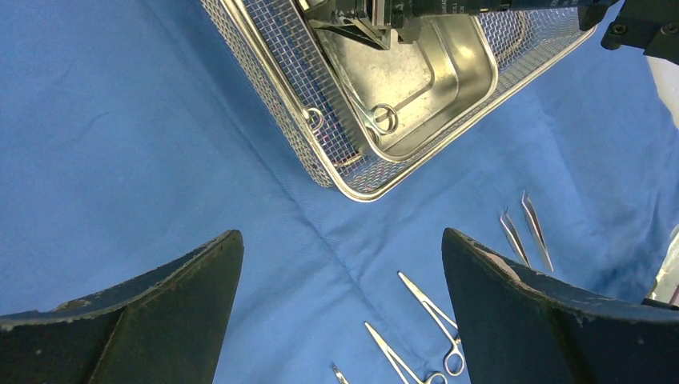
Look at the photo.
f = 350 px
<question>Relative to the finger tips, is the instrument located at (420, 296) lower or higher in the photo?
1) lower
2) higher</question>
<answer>1) lower</answer>
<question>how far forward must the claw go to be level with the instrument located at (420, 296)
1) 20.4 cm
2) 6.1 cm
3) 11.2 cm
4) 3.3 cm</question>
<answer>2) 6.1 cm</answer>
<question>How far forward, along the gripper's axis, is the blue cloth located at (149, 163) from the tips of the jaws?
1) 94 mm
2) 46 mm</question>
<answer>1) 94 mm</answer>
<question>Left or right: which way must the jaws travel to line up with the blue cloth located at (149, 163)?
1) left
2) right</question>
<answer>1) left</answer>
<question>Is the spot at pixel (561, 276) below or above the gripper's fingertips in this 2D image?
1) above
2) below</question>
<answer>2) below</answer>
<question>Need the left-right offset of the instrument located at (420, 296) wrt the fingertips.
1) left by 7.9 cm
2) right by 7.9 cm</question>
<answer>2) right by 7.9 cm</answer>
